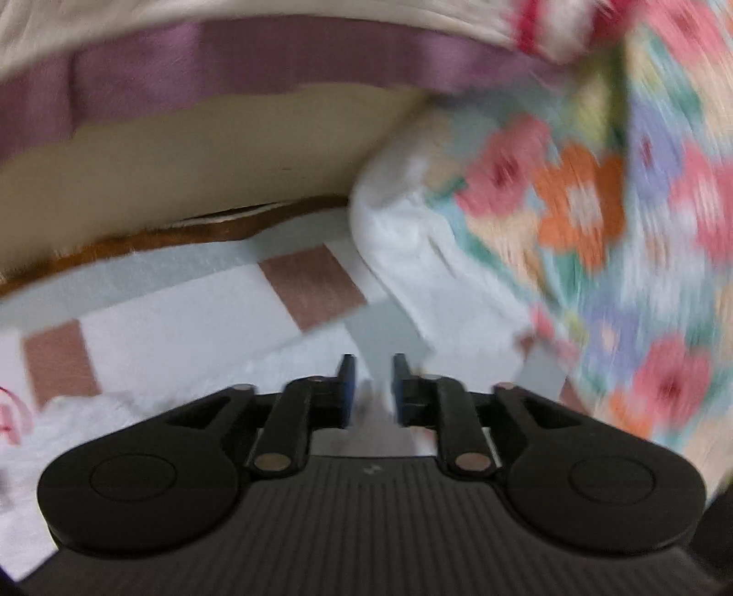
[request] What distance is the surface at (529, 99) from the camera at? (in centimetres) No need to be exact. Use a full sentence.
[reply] The distance from the camera to the surface at (529, 99) comes out to 31 centimetres.
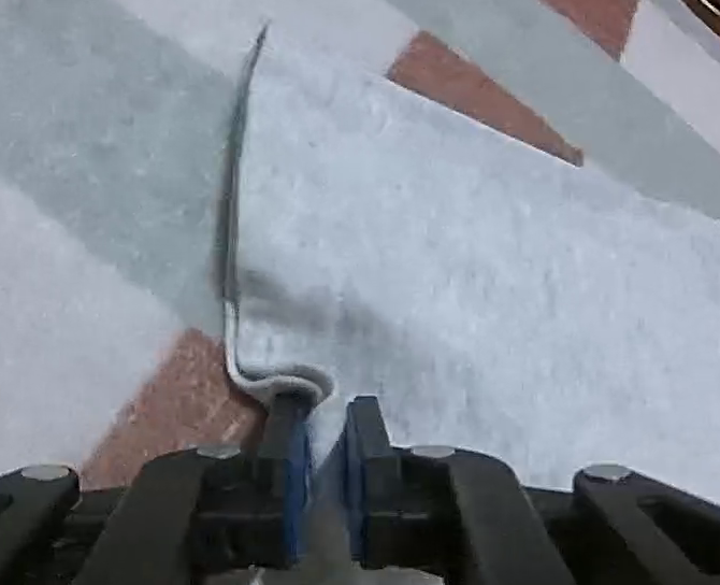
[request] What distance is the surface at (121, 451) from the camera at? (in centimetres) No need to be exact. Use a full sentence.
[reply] The distance from the camera to the surface at (121, 451) comes out to 15 centimetres.
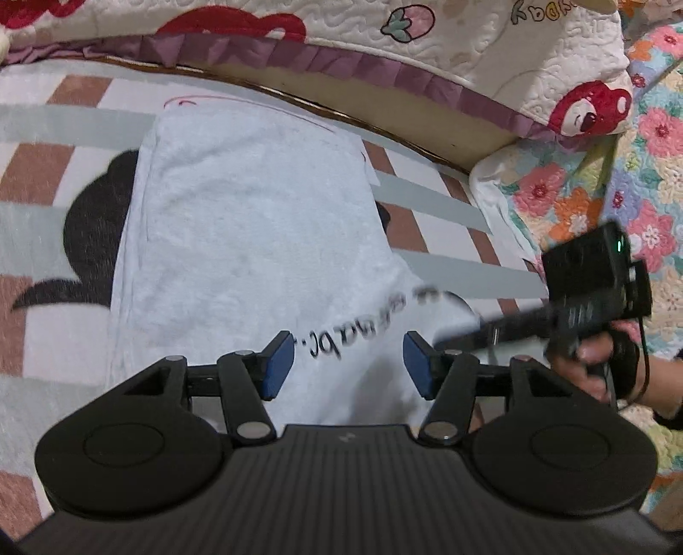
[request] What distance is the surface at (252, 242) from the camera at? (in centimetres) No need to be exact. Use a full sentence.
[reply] The distance from the camera to the surface at (252, 242) comes out to 24 centimetres.
